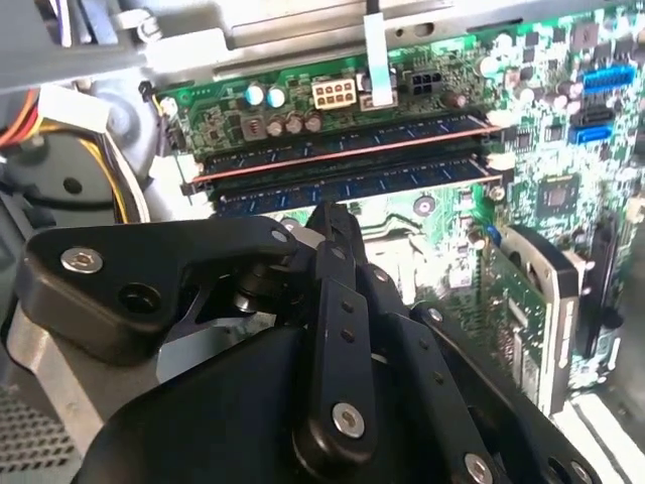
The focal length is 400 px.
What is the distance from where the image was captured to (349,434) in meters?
0.060

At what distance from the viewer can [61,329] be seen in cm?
6.5

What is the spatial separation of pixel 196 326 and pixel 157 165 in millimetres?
140

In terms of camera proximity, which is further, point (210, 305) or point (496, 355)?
point (496, 355)

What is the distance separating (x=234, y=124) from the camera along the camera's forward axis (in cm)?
19.5

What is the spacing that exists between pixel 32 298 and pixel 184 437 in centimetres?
3.4

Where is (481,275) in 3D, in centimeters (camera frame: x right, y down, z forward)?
(9.5, 2.0, 23.5)

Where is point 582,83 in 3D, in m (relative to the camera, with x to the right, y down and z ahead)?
(0.121, -0.073, 0.183)

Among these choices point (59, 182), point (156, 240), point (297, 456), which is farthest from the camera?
point (59, 182)

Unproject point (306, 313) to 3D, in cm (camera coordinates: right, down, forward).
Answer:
(-0.3, 1.7, 9.2)

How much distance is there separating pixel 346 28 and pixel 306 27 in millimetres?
19

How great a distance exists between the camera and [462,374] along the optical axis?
101 mm

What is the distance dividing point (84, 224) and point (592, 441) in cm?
34.5

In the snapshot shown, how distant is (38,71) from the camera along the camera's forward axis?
11.6cm

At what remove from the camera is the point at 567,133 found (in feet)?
0.654

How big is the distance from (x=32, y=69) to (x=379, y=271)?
0.118m

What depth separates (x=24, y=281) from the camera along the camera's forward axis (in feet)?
0.209

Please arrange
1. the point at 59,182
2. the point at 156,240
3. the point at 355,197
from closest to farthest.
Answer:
the point at 156,240
the point at 355,197
the point at 59,182

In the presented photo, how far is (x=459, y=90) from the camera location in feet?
0.618

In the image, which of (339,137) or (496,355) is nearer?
(339,137)

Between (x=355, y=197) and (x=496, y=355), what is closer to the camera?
(x=355, y=197)

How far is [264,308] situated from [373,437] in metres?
0.053

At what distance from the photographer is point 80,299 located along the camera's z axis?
0.205 feet
